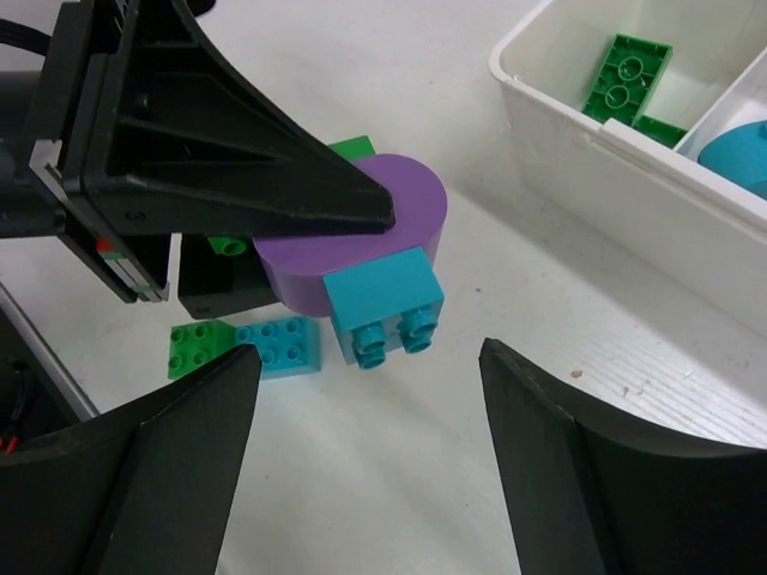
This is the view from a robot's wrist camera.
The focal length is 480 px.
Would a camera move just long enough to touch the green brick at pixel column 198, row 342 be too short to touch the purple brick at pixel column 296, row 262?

no

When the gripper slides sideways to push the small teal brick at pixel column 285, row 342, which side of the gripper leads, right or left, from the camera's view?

left

